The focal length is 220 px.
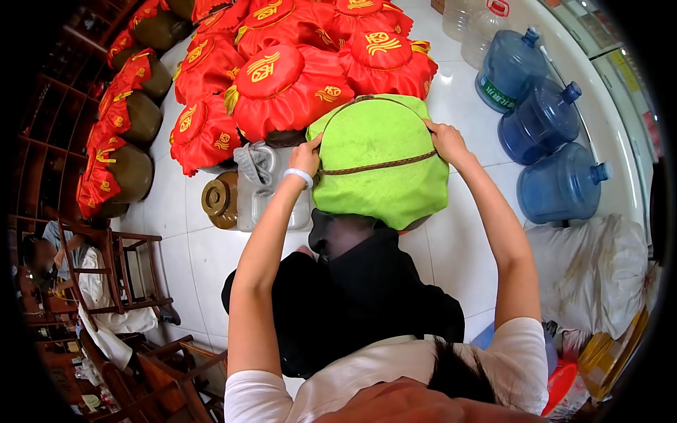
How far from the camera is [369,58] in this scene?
48.1 cm

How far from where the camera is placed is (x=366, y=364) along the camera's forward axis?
0.804 ft

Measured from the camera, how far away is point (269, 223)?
341 millimetres

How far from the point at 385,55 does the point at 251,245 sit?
1.862 ft

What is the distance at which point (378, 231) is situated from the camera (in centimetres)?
36.3

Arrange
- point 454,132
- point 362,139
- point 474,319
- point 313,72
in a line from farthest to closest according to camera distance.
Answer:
point 474,319 → point 313,72 → point 362,139 → point 454,132

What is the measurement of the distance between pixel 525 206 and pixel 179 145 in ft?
4.526

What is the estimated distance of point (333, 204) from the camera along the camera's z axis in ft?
1.462

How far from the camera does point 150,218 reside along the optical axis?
3.411 feet

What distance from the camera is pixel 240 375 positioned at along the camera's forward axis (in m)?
0.179

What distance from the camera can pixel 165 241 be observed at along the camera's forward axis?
0.994 meters

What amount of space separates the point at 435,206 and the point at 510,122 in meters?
0.608

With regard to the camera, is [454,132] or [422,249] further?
[422,249]

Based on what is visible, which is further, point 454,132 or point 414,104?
point 414,104

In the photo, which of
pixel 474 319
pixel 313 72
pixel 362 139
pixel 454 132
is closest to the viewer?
pixel 454 132

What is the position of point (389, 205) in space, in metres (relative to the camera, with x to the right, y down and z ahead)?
(0.103, -0.010, 0.414)

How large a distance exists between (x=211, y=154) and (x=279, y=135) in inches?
11.63

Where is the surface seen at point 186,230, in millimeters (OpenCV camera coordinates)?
(-822, 104, 973)

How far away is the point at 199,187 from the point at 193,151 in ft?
1.458

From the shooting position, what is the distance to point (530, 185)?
23.32 inches

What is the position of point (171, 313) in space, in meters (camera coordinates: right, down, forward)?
(-0.982, 0.608, 0.889)

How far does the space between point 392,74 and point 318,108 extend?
226mm
